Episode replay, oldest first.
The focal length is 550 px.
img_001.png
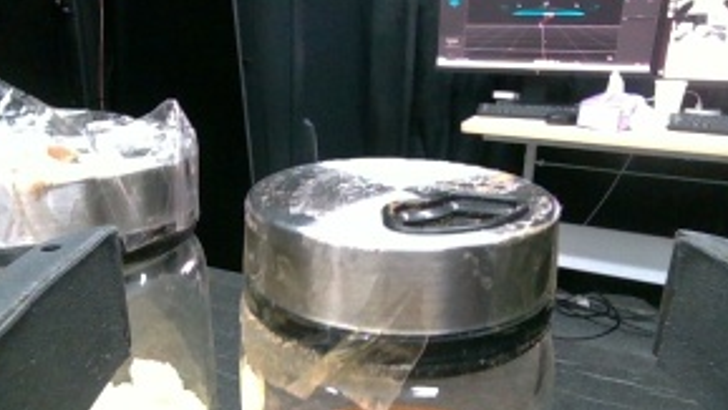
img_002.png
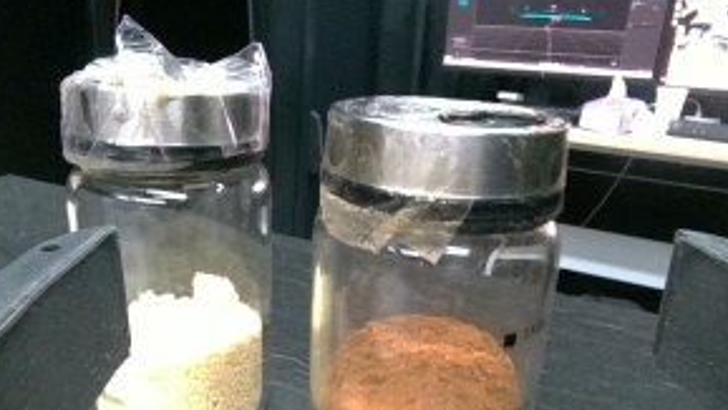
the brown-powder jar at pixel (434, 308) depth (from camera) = 11.2 centimeters
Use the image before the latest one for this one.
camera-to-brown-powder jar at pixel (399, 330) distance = 7.6 centimeters
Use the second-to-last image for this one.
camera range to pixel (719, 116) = 142.0 centimeters
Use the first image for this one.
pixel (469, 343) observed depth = 7.8 centimeters
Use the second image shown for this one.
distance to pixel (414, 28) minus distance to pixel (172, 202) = 189.0 centimeters
